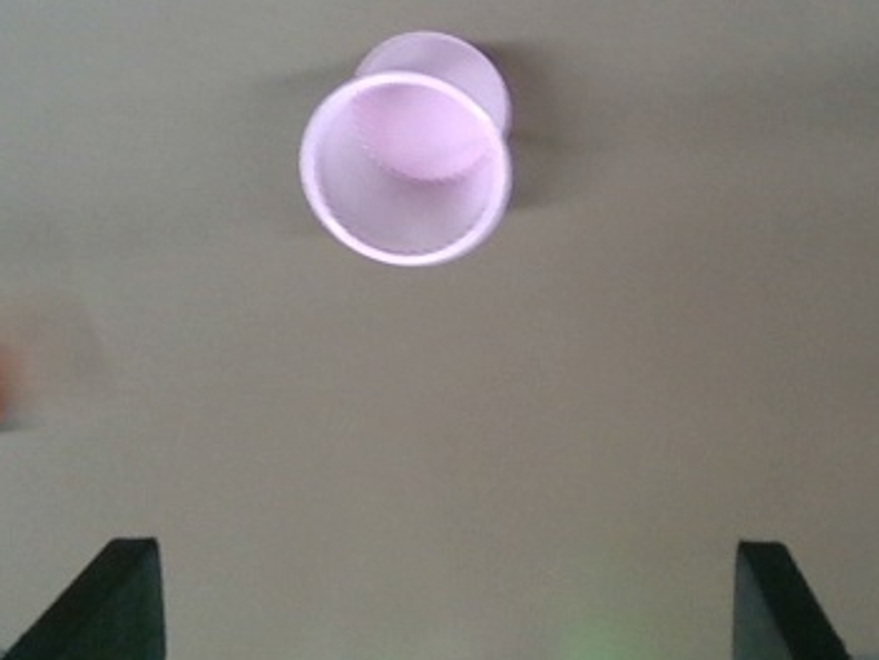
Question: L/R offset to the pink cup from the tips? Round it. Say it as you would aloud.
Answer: Four centimetres to the left

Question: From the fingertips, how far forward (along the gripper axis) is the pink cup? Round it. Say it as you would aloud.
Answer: Thirty-five centimetres

